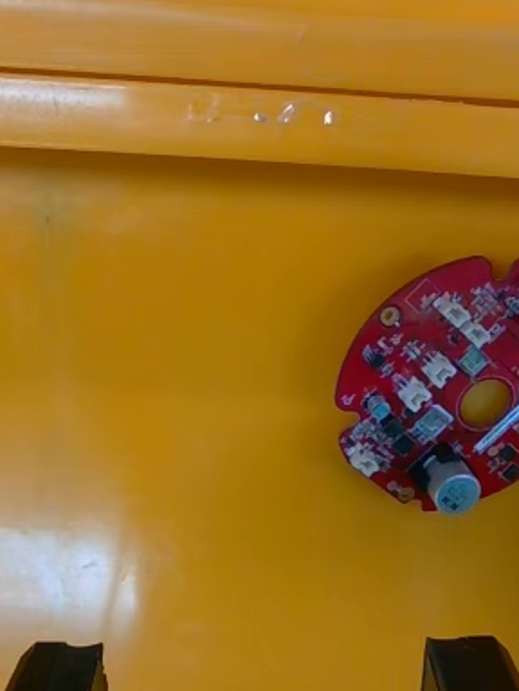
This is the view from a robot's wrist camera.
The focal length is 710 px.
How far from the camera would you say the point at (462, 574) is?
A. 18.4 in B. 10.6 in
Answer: B
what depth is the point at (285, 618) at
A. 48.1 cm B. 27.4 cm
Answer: B
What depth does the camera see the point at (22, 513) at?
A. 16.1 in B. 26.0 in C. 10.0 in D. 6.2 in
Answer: C
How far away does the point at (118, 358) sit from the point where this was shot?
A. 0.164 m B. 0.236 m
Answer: B
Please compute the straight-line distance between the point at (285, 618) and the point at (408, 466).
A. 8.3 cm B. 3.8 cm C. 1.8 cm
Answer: A
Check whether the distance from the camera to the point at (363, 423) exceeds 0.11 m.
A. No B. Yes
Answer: B
